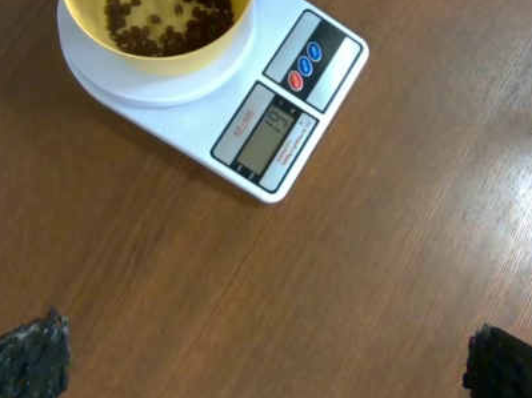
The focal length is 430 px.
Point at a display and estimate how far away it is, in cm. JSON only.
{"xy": [276, 124], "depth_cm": 32.1}
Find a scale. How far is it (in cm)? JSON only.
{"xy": [243, 112], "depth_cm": 31.8}
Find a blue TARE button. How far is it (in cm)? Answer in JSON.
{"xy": [315, 51], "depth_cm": 33.4}
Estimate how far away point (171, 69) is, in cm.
27.6
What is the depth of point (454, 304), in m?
0.32
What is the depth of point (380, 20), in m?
0.37
